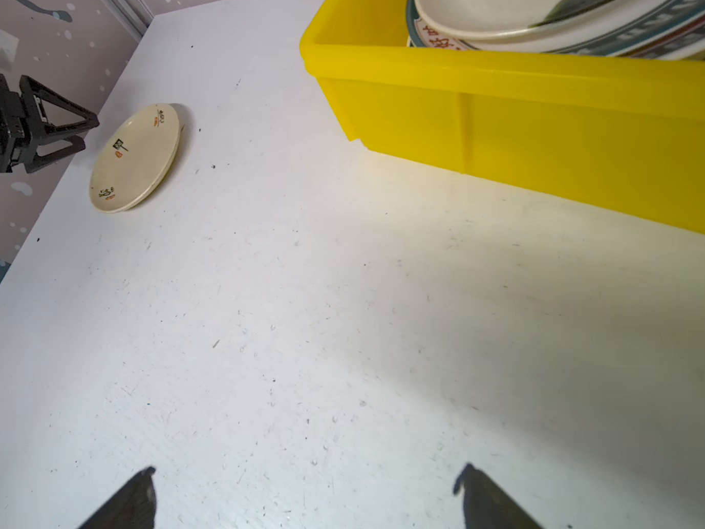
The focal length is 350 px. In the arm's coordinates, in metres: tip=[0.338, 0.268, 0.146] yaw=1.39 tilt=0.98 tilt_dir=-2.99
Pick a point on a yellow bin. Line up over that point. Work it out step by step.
Yellow bin: at (671, 143)
Going straight down, the gripper lands at: (407, 478)
Gap right in the picture ≈ 0.137 m
Gap up in the picture ≈ 0.122 m
Picture right, in the arm's axes = (cos(yaw), sin(yaw)) = (cos(1.39), sin(1.39)) = (0.180, 0.984)
Picture up, in the arm's axes = (-sin(yaw), cos(yaw)) = (-0.984, 0.180)
Move = gap right × picture right + gap up × picture up = 0.137 × (0.180, 0.984) + 0.122 × (-0.984, 0.180) = (-0.095, 0.157) m
Target = tip + move = (0.338, 0.268) + (-0.095, 0.157) = (0.243, 0.425) m
Length of the move = √((-0.095)² + 0.157²) = 0.184 m
Lined up to begin with (within 0.02 m)? 0.184 ≥ 0.02, so no
